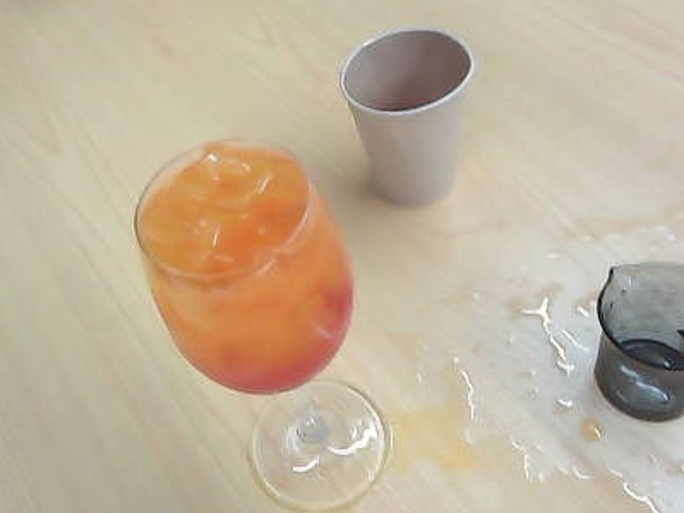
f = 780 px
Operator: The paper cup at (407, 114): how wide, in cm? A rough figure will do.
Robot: 7 centimetres.
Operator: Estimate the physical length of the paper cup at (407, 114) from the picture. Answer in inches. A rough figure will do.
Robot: 4 inches.
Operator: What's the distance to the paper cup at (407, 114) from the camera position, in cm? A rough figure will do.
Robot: 43 centimetres.
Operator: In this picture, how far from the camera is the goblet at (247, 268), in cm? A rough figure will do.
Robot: 25 centimetres.
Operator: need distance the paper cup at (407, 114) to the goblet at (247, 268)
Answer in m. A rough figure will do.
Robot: 0.21 metres.
